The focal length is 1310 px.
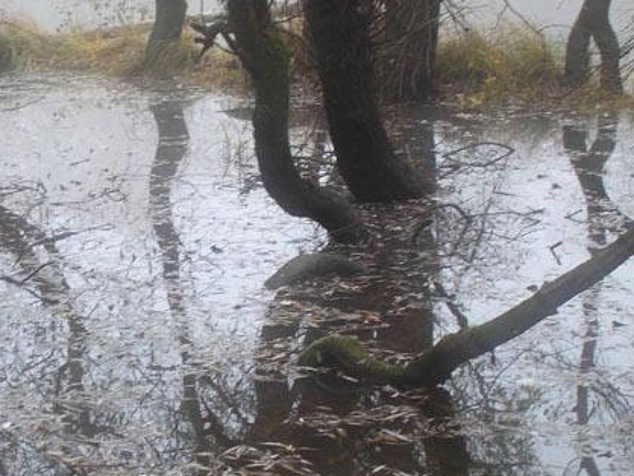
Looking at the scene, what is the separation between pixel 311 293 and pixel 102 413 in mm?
2256

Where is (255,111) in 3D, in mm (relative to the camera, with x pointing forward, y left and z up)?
(8941, 423, 861)

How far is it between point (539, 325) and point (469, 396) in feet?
3.92

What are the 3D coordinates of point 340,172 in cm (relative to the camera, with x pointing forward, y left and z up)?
(1064, -18, 53)

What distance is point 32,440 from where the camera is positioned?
6131 millimetres

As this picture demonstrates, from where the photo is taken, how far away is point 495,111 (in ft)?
52.7

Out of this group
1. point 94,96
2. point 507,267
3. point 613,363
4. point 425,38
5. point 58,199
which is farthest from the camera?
point 94,96

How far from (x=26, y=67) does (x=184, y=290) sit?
14.9m

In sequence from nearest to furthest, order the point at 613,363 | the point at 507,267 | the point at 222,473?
1. the point at 222,473
2. the point at 613,363
3. the point at 507,267

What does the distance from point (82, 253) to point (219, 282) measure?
1.45 meters

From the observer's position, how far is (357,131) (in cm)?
1012

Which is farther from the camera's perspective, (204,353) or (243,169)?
(243,169)

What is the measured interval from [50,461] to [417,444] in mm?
1683

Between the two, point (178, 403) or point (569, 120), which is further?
point (569, 120)

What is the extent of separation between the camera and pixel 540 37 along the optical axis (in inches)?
684

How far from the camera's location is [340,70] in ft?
31.8

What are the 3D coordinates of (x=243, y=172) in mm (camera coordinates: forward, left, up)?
(12535, 708, 630)

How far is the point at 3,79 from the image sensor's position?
69.9 feet

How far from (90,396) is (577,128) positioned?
927 centimetres

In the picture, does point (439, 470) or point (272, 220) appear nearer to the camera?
point (439, 470)

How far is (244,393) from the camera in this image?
672cm

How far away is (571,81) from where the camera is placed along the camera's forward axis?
16878mm

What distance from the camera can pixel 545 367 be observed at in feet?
22.9
